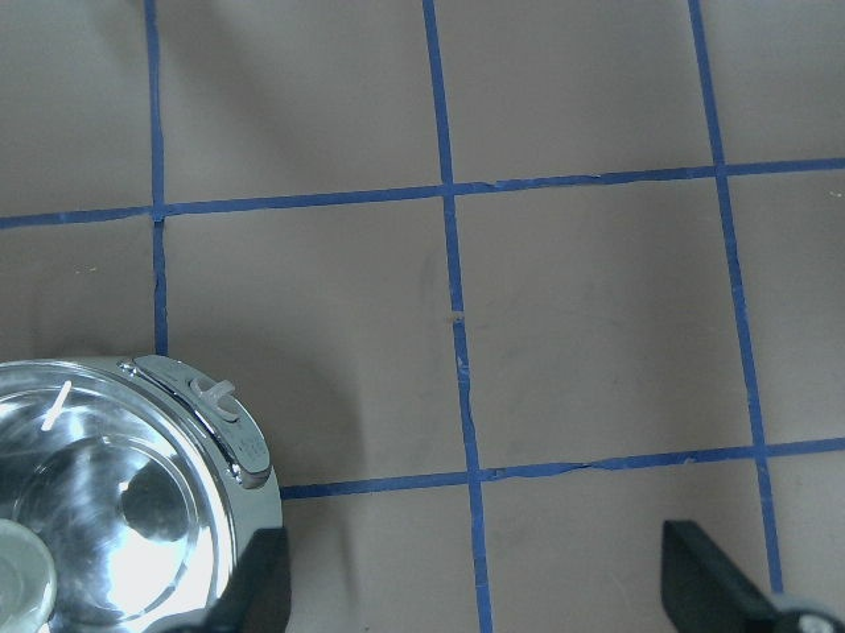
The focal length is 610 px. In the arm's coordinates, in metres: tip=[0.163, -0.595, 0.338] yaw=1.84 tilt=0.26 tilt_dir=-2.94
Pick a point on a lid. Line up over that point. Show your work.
Lid: at (103, 475)
Where the gripper would land: (436, 459)
Gap right in the image ≈ -0.241 m
Gap up in the image ≈ -0.004 m
Image right, in the arm's axes = (cos(yaw), sin(yaw)) = (cos(1.84), sin(1.84)) = (-0.266, 0.964)
Image up, in the arm's axes = (-sin(yaw), cos(yaw)) = (-0.964, -0.266)
Move = gap right × image right + gap up × image up = -0.241 × (-0.266, 0.964) + (-0.004) × (-0.964, -0.266) = (0.068, -0.231) m
New position = tip + move = (0.163, -0.595) + (0.068, -0.231) = (0.231, -0.826) m
Distance to move = √(0.068² + (-0.231)²) = 0.241 m
Already lined up (within 0.02 m)? 0.241 ≥ 0.02, so no
